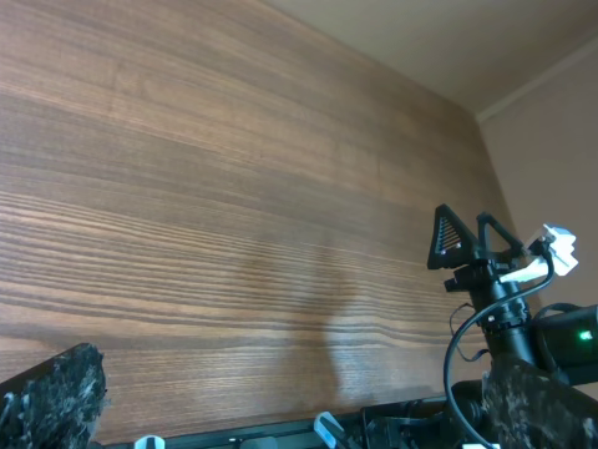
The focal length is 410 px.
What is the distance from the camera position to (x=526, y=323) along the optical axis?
0.425 meters

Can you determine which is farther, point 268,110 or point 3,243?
point 268,110

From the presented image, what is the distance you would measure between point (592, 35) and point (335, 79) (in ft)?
2.058

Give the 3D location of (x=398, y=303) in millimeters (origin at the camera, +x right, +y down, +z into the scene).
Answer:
(162, 129, 657)

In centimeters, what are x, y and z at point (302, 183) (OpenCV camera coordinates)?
(0.5, -6.4, 63.9)

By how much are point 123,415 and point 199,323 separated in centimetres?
11.7

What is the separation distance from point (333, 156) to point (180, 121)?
274mm

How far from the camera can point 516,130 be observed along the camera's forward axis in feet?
3.452

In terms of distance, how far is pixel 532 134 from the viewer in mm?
1017

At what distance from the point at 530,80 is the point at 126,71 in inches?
38.71

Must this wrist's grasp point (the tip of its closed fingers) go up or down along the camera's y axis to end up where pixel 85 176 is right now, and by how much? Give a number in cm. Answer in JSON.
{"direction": "up", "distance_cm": 8.7}

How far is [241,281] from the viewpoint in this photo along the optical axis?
50.9 centimetres

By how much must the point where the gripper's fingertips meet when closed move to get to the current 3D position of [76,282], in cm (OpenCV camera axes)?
(-22.2, 2.4, 30.8)

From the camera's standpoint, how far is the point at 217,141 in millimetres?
578

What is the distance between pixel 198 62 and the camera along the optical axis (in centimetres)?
61.7

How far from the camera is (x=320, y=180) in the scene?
2.192 ft

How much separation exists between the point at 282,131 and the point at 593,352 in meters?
0.501

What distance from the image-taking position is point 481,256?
1.423 feet

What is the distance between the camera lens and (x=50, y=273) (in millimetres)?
393

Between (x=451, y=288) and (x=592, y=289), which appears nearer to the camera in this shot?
(x=451, y=288)

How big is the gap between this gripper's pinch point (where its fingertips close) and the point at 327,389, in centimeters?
46.1

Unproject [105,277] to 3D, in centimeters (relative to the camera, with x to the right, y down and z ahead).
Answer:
(-20.2, 5.5, 42.0)

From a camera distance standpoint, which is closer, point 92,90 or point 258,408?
point 258,408

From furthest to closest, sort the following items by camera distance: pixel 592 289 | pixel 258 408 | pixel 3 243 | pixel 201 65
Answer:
pixel 592 289, pixel 201 65, pixel 258 408, pixel 3 243

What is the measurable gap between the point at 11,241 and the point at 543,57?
113.1 centimetres

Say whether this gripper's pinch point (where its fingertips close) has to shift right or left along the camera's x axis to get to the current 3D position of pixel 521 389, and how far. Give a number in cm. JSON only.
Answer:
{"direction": "right", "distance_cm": 4.6}

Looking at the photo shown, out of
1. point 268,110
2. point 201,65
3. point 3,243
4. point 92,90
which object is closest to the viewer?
point 3,243
